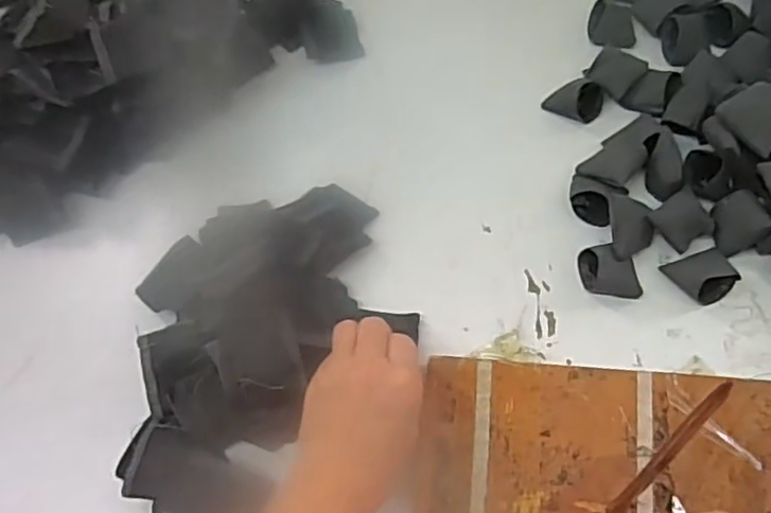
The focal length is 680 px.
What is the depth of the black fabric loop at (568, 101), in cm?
51.9
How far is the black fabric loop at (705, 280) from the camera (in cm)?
45.9
